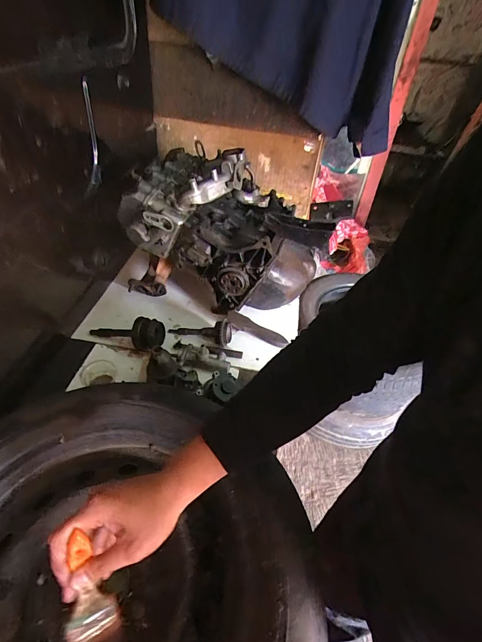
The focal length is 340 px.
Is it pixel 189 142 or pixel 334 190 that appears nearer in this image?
pixel 189 142

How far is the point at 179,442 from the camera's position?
1.674 feet

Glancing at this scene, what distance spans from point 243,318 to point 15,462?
0.57 m

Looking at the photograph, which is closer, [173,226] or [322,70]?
[173,226]

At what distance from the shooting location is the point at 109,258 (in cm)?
90.9

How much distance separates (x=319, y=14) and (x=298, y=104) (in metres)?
0.18

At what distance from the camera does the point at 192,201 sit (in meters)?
0.78

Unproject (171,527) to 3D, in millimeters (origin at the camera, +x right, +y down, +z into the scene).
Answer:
(-72, 216, 355)

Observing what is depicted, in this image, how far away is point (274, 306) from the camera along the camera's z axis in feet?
3.01

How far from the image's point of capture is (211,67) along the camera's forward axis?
3.005 ft

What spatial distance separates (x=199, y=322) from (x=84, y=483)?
0.51 m

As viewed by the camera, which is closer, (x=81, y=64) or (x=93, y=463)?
(x=93, y=463)

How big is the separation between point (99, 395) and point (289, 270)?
54.2 cm

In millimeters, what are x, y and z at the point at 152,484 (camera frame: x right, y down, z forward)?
(-94, 174, 361)

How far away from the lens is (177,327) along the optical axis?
0.90 m

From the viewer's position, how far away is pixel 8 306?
0.83 m

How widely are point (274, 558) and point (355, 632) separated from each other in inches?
26.00

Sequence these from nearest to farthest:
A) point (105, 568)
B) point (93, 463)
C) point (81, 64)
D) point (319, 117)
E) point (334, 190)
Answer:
1. point (105, 568)
2. point (93, 463)
3. point (81, 64)
4. point (319, 117)
5. point (334, 190)

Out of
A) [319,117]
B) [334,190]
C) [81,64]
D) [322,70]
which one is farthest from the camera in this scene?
[334,190]

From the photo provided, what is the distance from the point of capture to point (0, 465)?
0.45m

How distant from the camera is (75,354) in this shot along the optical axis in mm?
821

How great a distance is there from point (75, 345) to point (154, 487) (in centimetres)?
58.7

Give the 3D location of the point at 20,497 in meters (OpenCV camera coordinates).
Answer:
(-0.304, 0.244, 0.468)
